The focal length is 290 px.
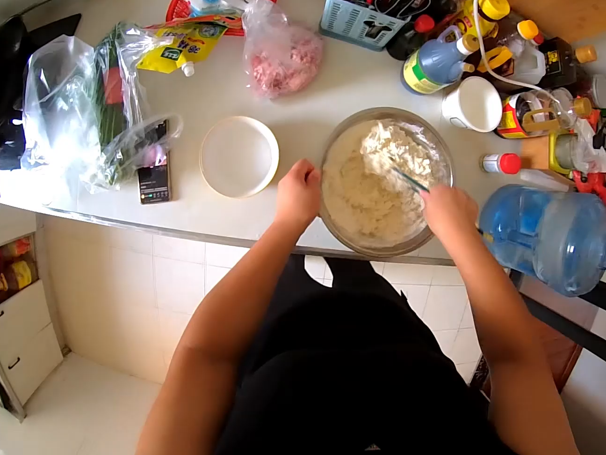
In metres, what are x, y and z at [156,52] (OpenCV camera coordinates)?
(-0.268, -0.291, 0.380)

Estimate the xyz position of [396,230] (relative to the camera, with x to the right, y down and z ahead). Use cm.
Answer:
(17.4, 0.7, 51.8)

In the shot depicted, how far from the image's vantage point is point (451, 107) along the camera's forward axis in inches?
19.99

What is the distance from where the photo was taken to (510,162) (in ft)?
1.473

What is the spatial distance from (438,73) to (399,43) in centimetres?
12.2

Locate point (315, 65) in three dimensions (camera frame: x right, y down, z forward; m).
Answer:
(0.014, -0.294, 0.463)

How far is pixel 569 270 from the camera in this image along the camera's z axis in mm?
317

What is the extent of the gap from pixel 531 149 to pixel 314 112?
0.523 m

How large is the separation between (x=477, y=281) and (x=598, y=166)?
1.649 ft

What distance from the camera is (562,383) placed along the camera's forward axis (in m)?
1.945

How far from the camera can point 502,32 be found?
1.102 feet

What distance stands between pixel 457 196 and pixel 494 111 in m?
0.236

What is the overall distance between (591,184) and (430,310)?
49.30 inches

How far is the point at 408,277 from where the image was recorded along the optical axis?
1.442m

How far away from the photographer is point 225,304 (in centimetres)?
31.5

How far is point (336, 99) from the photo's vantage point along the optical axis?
0.516m

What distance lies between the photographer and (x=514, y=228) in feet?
1.633

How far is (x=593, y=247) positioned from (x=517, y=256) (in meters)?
0.222
